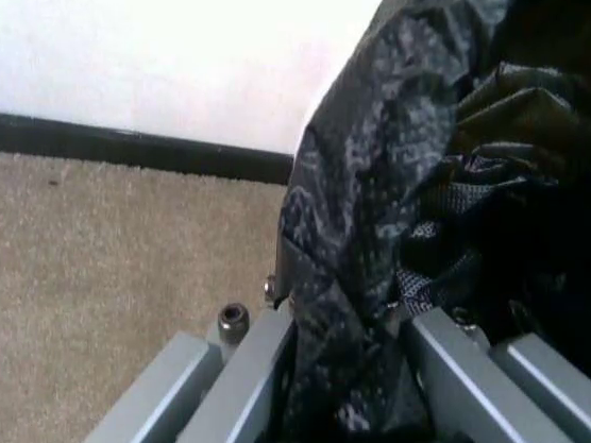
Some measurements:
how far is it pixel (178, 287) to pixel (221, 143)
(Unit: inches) 6.4 inches
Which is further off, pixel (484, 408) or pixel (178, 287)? pixel (178, 287)
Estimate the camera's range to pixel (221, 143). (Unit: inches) 19.5 inches
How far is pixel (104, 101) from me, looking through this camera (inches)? 15.9 inches
